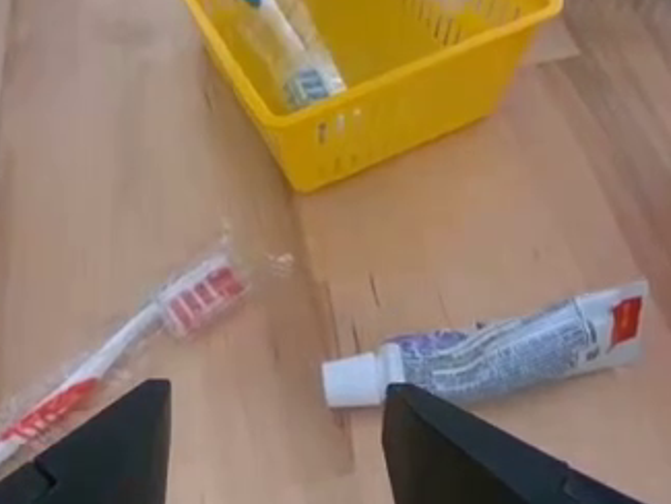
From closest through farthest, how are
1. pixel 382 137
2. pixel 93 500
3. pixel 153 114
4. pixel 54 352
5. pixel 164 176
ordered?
pixel 93 500 < pixel 54 352 < pixel 382 137 < pixel 164 176 < pixel 153 114

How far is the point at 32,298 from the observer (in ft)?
0.850

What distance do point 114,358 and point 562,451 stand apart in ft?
0.510

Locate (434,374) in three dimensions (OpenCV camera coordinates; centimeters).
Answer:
(3.0, 3.9, 21.5)

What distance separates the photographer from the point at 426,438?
0.296 feet

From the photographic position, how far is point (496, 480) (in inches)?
2.91

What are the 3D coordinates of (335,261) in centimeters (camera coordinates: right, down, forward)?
(-0.1, 0.4, 26.2)

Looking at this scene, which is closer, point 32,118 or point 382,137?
point 382,137

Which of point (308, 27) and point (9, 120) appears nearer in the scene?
point (308, 27)

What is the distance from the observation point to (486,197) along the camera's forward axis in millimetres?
275

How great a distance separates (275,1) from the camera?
288mm

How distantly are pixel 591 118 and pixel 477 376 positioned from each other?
136 mm

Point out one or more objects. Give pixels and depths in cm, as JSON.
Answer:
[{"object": "red wrapped toothbrush", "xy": [79, 381], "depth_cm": 23.5}, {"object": "white tube", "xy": [494, 354], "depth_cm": 21.6}]

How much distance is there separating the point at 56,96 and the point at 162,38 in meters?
0.063

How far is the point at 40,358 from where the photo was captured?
24.3cm

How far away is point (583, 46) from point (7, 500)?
31.5cm

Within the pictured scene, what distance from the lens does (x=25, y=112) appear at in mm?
321

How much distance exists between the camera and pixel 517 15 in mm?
263
